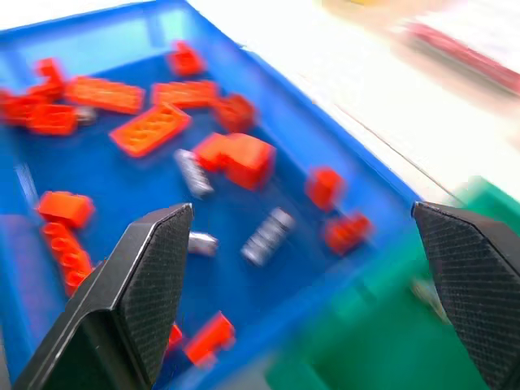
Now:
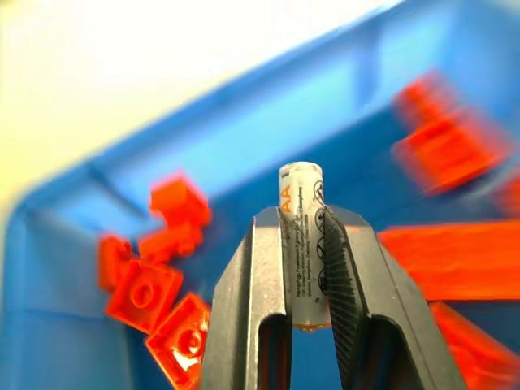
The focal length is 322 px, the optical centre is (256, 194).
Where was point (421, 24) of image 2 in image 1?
[173, 17]
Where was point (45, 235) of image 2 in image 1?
out of view
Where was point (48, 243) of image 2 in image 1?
out of view
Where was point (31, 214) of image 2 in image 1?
out of view
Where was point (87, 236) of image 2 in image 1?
out of view
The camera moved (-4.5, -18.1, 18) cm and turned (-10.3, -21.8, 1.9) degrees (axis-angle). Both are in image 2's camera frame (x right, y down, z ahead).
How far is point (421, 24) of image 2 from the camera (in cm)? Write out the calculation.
Same point in image 1: (173, 17)
Lens distortion: small
Without the rotation = (173, 17) rotated by (10.3, 21.8, -1.9) degrees = (288, -60)
Parallax in x = 288 - 421 = -133 px
Pixels from centre = 288 - 256 = 32 px
Depth = (focal length * move right - pixels from centre * move ahead) / parallax = (322 * (-4.5) - 32 * 18) / (-133) = (-1449 - 576) / (-133) = -2025 / (-133) = 15.2 cm
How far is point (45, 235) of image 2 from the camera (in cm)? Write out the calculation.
Same point in image 1: out of view, so can't triangulate
Depth by eye ~ 15.4 cm
